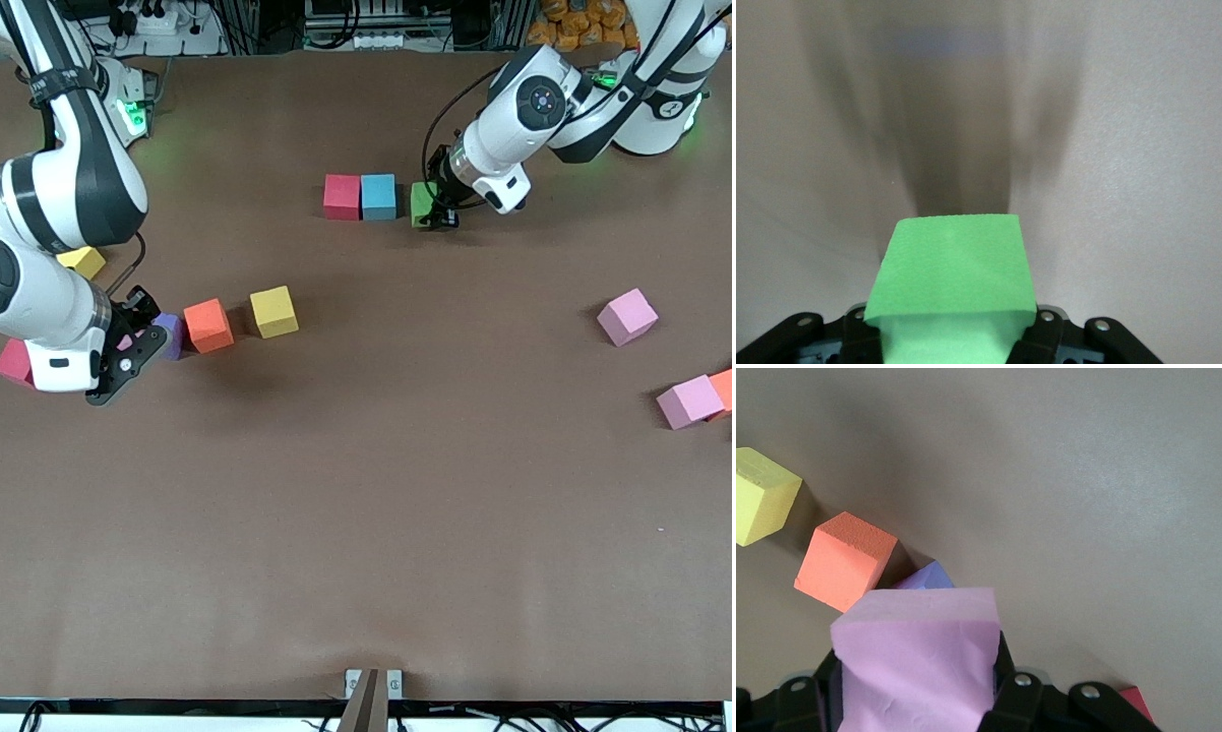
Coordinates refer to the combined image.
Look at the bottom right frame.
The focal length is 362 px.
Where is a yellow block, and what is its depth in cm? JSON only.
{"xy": [742, 494], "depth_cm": 29.8}
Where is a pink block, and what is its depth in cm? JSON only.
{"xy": [917, 671], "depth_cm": 13.0}
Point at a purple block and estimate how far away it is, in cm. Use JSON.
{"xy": [930, 578], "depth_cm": 31.6}
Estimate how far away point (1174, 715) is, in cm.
34.9
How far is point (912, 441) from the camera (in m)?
0.32
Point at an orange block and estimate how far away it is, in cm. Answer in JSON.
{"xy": [844, 561], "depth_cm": 29.9}
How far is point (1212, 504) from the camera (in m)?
0.30
